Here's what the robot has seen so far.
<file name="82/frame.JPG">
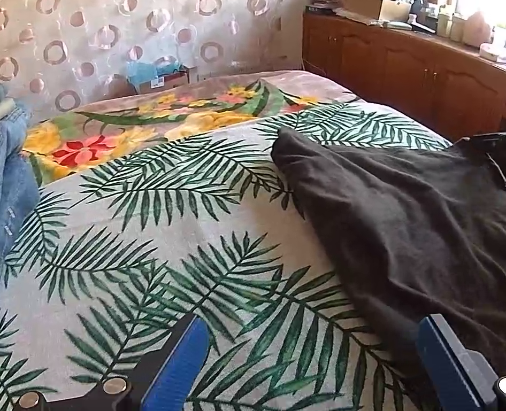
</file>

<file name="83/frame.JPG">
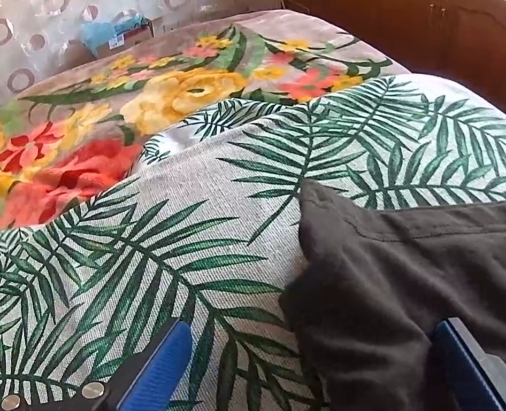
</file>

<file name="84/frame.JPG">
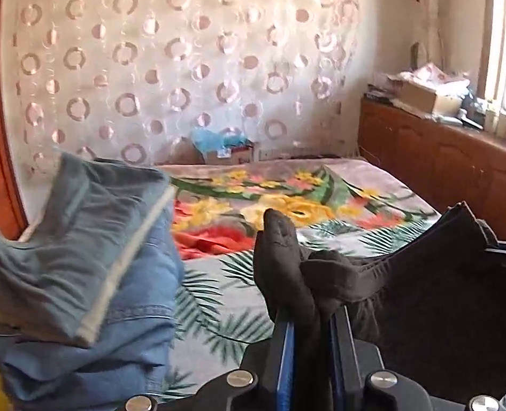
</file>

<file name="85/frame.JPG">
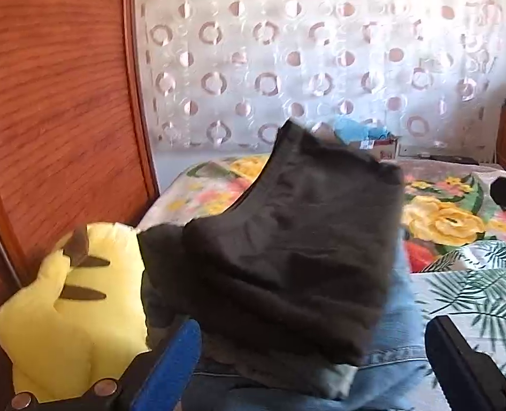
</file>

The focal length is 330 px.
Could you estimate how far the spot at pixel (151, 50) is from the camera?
It's 71.8 in away.

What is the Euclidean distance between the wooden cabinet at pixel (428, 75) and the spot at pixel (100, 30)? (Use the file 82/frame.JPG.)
About 67.0 in apart.

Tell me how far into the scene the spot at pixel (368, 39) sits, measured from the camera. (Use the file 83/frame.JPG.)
Roughly 51.7 in.

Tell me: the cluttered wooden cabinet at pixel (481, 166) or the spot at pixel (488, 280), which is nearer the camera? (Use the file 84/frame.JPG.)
The spot at pixel (488, 280), I think.

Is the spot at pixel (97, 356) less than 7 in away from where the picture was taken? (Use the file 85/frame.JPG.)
No.

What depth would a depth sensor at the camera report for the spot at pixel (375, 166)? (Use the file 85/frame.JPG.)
Roughly 11.1 in from the viewpoint.

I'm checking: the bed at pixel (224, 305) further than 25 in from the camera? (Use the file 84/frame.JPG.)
No.

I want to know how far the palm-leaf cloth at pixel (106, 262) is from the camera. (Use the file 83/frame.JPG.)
Maybe 5.8 in.

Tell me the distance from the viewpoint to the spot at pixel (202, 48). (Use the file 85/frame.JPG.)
I'd say 70.4 in.

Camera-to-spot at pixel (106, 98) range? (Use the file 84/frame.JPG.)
I'd estimate 69.3 in.

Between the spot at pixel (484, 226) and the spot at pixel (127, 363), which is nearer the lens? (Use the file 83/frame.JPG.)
the spot at pixel (127, 363)

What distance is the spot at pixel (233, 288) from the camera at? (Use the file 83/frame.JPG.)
5.1 in or so.

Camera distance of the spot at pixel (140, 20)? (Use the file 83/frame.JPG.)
Roughly 54.3 in.

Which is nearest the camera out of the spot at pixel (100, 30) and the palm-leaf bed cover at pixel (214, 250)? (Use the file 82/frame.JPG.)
The palm-leaf bed cover at pixel (214, 250) sits closer.

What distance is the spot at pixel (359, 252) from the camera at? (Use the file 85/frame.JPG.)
7.5 in from the camera.

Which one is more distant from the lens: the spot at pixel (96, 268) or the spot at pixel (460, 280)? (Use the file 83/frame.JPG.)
Probably the spot at pixel (96, 268).

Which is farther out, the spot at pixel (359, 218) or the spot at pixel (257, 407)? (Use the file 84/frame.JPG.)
The spot at pixel (359, 218), by depth.

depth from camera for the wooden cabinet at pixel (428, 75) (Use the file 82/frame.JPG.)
49.5 in, roughly.

